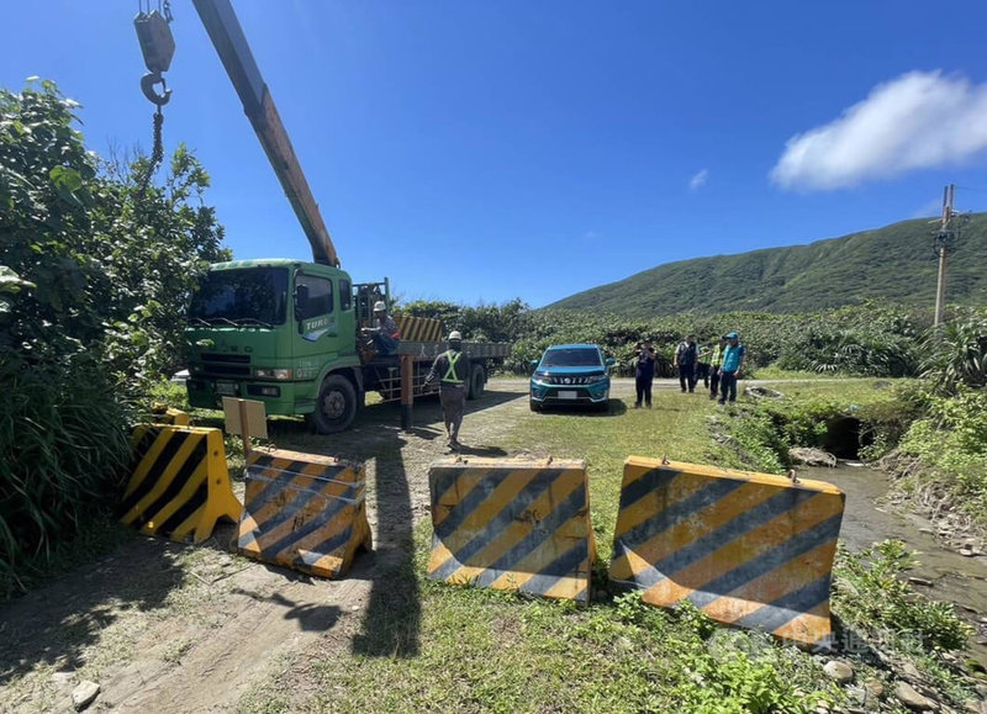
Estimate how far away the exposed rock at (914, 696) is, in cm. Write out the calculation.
Edge pixels: (895, 682), (937, 710)
Real size ~ 26.3 cm
Size in pixels = sqrt((937 - 895)**2 + (710 - 682)**2) = 50 px
Focal length ~ 480 px
Distance from the camera = focal length * real size / size in pixels = 480 * 26.3 / 50 = 252.5 cm
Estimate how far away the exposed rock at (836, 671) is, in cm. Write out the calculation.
Edge pixels: (824, 663), (853, 679)
Real size ~ 17.8 cm
Size in pixels = sqrt((853 - 824)**2 + (679 - 663)**2) = 33 px
Distance from the camera = focal length * real size / size in pixels = 480 * 17.8 / 33 = 258.9 cm
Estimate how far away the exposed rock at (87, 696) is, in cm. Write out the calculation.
Edge pixels: (73, 708), (99, 684)
Real size ~ 17.8 cm
Size in pixels = sqrt((99 - 73)**2 + (708 - 684)**2) = 35 px
Distance from the camera = focal length * real size / size in pixels = 480 * 17.8 / 35 = 244.1 cm
